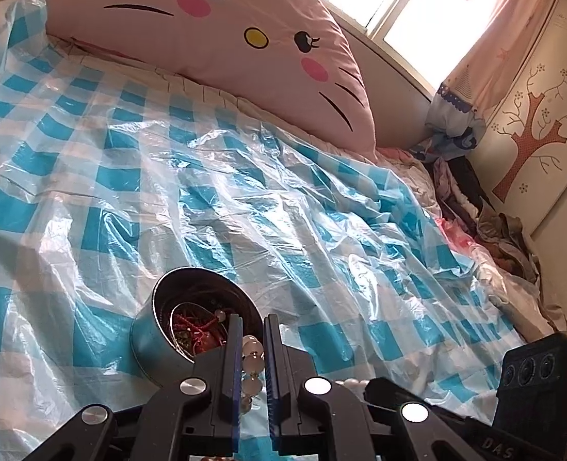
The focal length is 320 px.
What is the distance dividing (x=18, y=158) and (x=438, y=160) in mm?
1575

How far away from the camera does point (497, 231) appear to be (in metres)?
1.182

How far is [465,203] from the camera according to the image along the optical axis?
1268mm

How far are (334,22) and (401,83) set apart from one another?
0.508 meters

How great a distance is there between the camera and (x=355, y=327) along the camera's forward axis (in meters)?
0.343

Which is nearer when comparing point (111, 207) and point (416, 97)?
point (111, 207)

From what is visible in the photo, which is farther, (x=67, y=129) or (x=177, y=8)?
(x=177, y=8)

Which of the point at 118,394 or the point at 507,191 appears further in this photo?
the point at 507,191

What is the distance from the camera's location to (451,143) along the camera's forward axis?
1.386 meters

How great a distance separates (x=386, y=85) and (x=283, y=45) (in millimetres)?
638

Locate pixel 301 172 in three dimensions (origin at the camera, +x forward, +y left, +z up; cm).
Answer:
(70.9, -4.1, 13.0)

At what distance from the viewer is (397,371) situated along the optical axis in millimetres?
353

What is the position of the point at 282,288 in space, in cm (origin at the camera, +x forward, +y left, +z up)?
(34.4, 0.0, -6.3)

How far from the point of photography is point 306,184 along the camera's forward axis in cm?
68.0

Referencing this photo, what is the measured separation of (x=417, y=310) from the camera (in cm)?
47.3

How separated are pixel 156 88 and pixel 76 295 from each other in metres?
0.627

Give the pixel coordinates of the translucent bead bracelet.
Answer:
(253, 363)

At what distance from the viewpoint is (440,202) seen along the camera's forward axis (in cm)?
129.1
